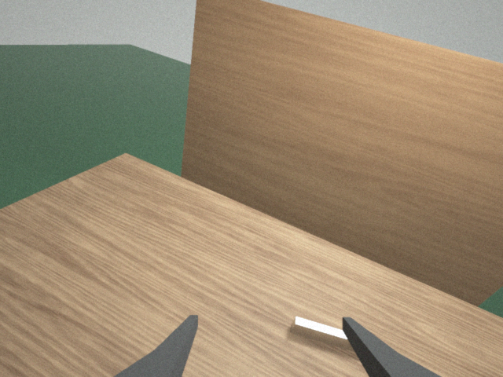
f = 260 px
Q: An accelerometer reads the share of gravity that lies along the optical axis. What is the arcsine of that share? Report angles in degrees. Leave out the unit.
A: 33
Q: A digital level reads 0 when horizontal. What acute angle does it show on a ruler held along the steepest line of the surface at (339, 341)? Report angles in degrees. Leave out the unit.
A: 89
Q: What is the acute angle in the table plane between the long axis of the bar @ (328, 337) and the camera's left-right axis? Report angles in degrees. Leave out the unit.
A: 10
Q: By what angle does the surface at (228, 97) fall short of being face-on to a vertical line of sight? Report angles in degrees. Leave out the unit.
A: 90
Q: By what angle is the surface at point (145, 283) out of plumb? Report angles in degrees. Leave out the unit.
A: 90
